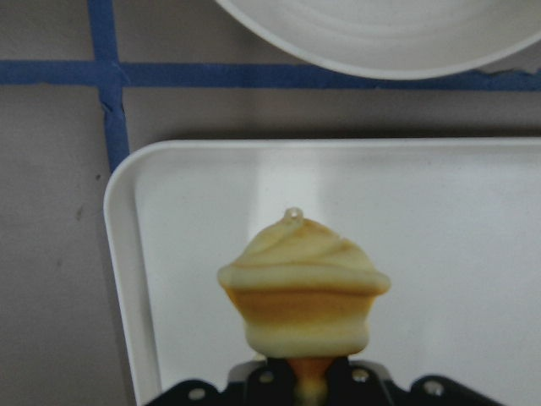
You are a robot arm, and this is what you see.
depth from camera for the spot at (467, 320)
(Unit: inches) ~8.5 inches.
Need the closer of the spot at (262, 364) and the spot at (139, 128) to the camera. The spot at (262, 364).
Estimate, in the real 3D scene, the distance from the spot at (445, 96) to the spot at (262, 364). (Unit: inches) ~5.4 inches.
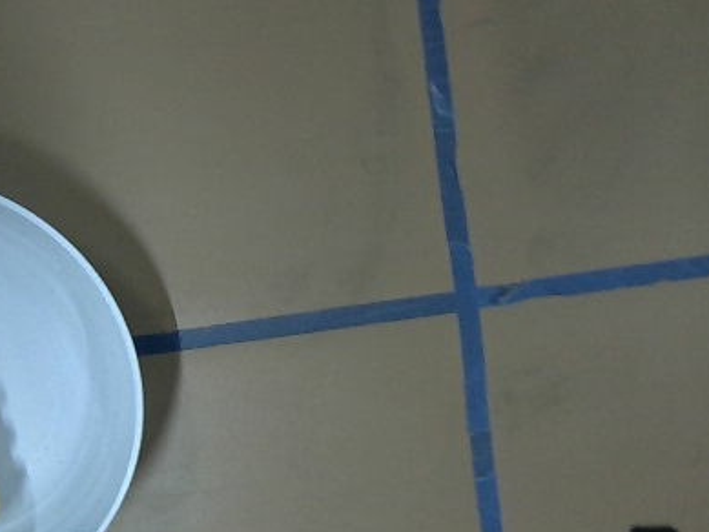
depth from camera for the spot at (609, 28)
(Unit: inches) ~14.4 inches.
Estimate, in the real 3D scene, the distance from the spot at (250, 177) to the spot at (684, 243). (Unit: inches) ~7.6 inches.
